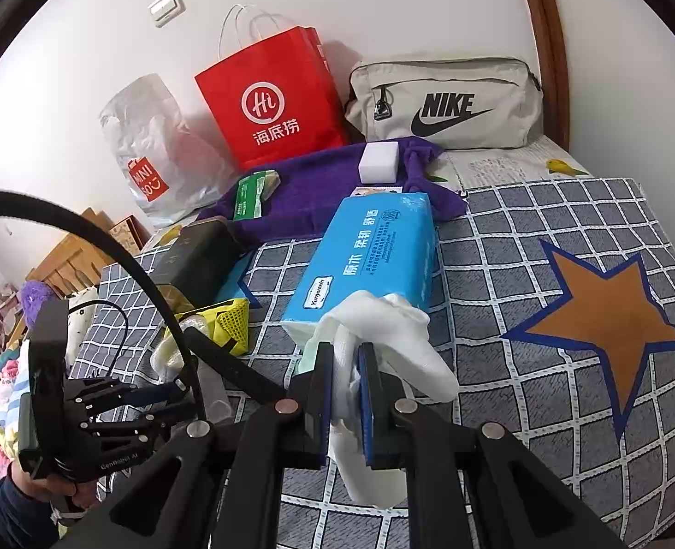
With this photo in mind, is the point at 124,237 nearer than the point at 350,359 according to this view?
No

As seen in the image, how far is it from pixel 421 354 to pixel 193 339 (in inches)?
8.31

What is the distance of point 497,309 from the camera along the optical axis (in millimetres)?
198

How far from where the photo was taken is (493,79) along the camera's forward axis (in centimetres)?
33.7

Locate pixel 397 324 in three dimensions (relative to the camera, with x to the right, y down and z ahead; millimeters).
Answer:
(25, 21, 117)

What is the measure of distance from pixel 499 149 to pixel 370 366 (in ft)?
1.513

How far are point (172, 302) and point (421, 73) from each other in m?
0.499

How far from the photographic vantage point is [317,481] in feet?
0.496

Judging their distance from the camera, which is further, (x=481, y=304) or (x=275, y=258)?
(x=275, y=258)

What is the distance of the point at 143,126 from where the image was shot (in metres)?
0.396

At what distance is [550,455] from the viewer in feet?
0.351

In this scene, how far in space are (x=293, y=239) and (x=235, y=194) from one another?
199 millimetres

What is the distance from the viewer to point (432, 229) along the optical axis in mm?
238

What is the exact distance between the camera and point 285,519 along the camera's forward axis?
0.437 ft

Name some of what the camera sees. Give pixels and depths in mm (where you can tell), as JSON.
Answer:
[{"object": "clear Miniso bag", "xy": [154, 149]}, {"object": "checked bedspread", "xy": [523, 251], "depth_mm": 230}, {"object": "grey Nike pouch", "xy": [444, 103], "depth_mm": 371}, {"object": "orange star", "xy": [610, 315]}, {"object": "red paper bag", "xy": [274, 98], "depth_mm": 430}, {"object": "white sock", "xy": [375, 334], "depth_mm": 116}]

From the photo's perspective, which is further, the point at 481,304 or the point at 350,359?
the point at 481,304

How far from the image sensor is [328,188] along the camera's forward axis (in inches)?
16.55

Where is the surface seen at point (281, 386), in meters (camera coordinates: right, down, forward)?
(-0.044, 0.088, 0.207)
